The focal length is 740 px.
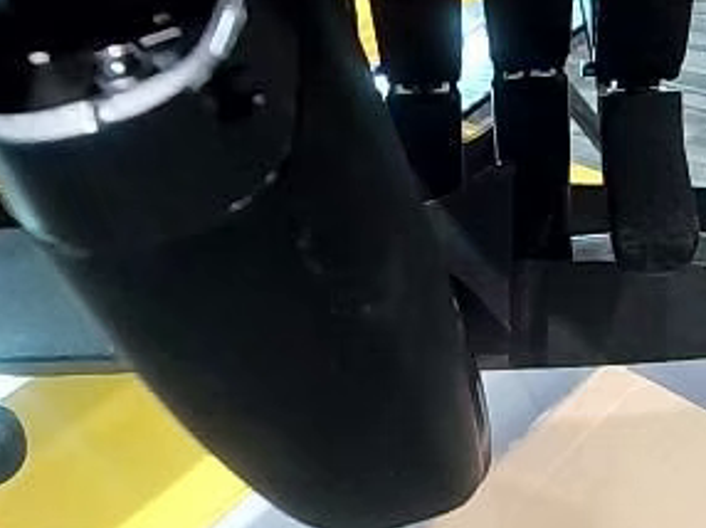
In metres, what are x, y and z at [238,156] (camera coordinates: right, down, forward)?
(-0.009, -0.008, 0.058)

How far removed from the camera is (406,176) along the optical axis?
7.3cm

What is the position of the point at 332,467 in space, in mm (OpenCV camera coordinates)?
(-2, 21, 80)

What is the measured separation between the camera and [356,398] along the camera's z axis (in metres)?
0.08

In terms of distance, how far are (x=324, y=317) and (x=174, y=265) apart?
14mm

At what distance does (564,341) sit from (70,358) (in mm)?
91

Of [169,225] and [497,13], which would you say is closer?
[169,225]

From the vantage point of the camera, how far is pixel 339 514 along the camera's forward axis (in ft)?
0.29

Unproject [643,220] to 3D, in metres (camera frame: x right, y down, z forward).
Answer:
(0.047, -0.007, 0.115)

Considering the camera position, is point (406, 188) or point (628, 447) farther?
point (628, 447)

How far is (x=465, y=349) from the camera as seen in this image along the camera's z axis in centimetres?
9.0

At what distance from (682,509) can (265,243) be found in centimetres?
44.8

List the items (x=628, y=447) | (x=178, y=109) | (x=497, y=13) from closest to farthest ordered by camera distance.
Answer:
(x=178, y=109) < (x=497, y=13) < (x=628, y=447)

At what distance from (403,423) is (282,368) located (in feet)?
0.06

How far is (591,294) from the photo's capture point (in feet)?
0.39

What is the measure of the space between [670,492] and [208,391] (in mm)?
444

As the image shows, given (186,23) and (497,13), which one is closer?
(186,23)

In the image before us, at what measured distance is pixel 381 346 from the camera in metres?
0.07

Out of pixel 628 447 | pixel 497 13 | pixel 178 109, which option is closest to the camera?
pixel 178 109

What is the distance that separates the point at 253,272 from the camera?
0.211ft

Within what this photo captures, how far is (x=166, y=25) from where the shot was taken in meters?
0.06

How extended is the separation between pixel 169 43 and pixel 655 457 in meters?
0.48

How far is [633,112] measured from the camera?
0.12m
